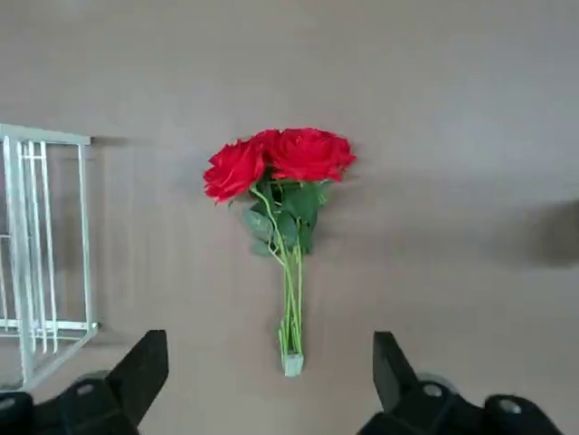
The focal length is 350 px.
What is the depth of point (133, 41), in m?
0.514
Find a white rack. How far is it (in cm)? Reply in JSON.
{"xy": [37, 305], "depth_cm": 55.8}
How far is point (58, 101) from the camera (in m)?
0.526
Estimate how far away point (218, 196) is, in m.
0.459
